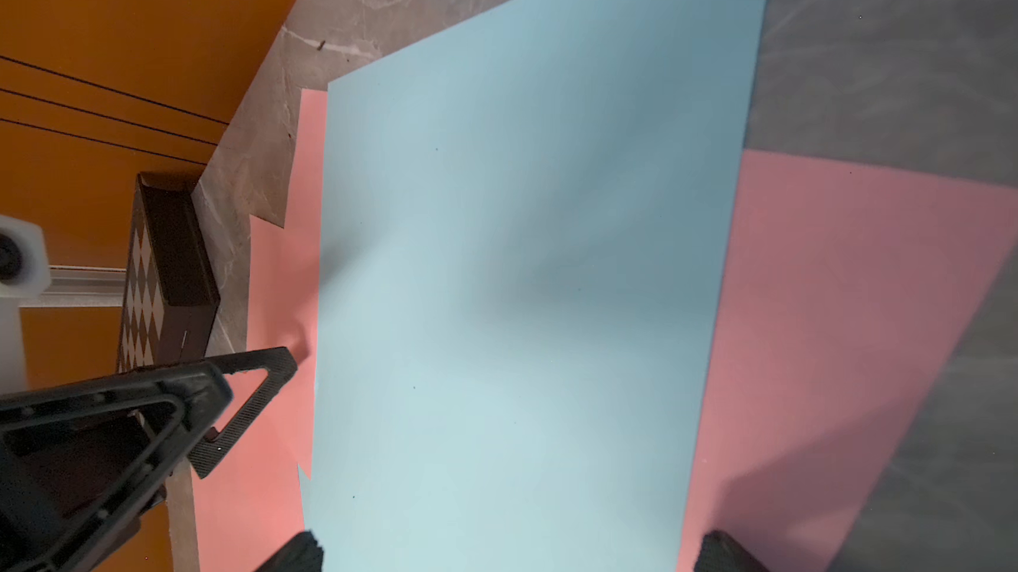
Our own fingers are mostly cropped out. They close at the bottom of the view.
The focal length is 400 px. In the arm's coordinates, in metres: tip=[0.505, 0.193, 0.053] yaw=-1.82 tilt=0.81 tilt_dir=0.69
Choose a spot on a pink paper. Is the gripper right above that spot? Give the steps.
Pink paper: pixel (866, 253)
Going straight down, the gripper lands at: (592, 497)
Offset right in the picture ≈ 0.063 m
Offset up in the picture ≈ 0.066 m
Picture right, in the arm's axes = (cos(yaw), sin(yaw)) = (cos(-1.82), sin(-1.82)) = (-0.247, -0.969)
Picture up, in the arm's axes = (-sin(yaw), cos(yaw)) = (0.969, -0.247)
Move = offset right × picture right + offset up × picture up = 0.063 × (-0.247, -0.969) + 0.066 × (0.969, -0.247) = (0.048, -0.077) m
Goal = tip + move = (0.505, 0.193) + (0.048, -0.077) = (0.553, 0.116) m
Length of the move = √(0.048² + (-0.077)²) = 0.091 m
Lined up (within 0.02 m)? 0.091 ≥ 0.02, so no
